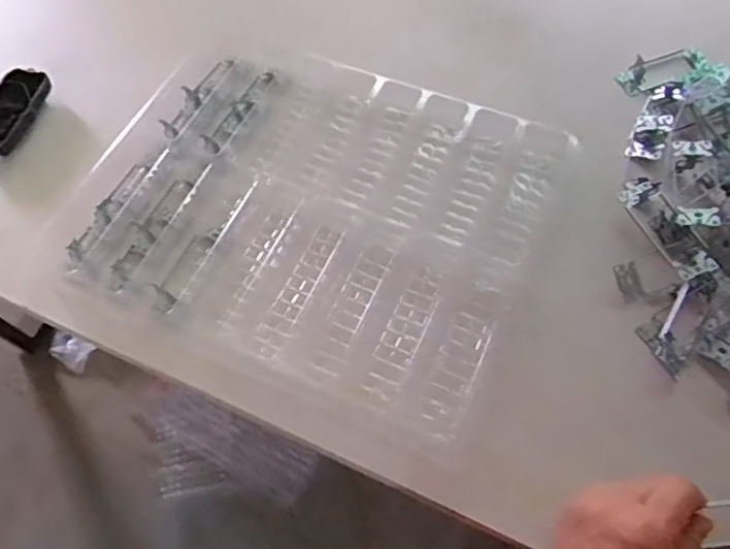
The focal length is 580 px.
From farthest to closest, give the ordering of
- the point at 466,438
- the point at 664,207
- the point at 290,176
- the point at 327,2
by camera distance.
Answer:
1. the point at 327,2
2. the point at 290,176
3. the point at 664,207
4. the point at 466,438

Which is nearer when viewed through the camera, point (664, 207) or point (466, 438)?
point (466, 438)

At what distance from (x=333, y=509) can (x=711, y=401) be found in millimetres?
760

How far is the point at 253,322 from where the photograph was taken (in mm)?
518

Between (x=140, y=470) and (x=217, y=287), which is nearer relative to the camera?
(x=217, y=287)

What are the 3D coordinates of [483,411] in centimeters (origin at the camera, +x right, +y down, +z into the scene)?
(9.6, 11.2, 47.3)

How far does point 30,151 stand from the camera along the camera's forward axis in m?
0.61

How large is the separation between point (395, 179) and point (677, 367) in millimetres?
301

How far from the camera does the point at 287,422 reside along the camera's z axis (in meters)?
0.48

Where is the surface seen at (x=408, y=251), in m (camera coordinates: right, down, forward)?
(0.041, -0.022, 0.537)

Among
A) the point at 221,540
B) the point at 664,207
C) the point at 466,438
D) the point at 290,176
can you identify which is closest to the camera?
the point at 466,438

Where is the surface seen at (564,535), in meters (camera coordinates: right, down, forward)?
(0.142, 0.185, 0.411)

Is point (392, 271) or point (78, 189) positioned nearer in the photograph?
point (392, 271)

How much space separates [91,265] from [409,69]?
60.3 cm

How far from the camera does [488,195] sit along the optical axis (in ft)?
1.81

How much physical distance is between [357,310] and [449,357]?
90 mm

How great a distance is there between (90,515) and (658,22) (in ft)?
4.39

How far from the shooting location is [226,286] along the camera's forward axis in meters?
0.54

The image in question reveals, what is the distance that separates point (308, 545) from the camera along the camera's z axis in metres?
1.06

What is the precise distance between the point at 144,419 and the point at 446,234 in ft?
2.90

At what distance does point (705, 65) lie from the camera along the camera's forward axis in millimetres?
597

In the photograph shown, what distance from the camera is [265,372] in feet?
1.63

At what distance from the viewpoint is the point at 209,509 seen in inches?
43.18
